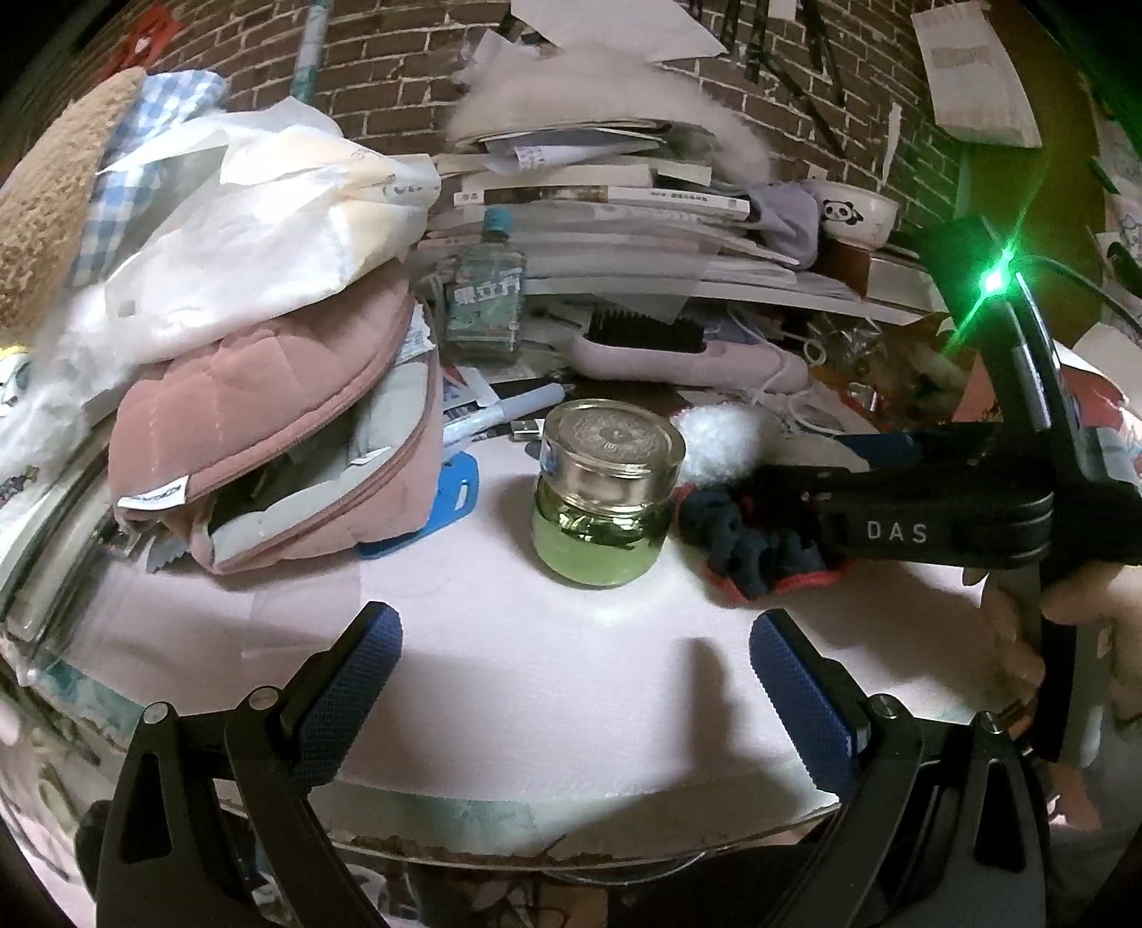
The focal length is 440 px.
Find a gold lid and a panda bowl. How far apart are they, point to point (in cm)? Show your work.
Gold lid: pixel (608, 452), depth ≈ 12.6 cm
Panda bowl: pixel (858, 217), depth ≈ 30.2 cm
Gap across the image ≈ 37.3 cm
Depth gap = 30.2 - 12.6 = 17.6 cm
Distance = sqrt(gap across the image^2 + depth gap^2) = sqrt(37.3^2 + 17.6^2) = 41.2 cm
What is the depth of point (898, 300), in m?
0.315
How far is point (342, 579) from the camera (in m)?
0.131
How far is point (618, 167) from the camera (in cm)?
29.5
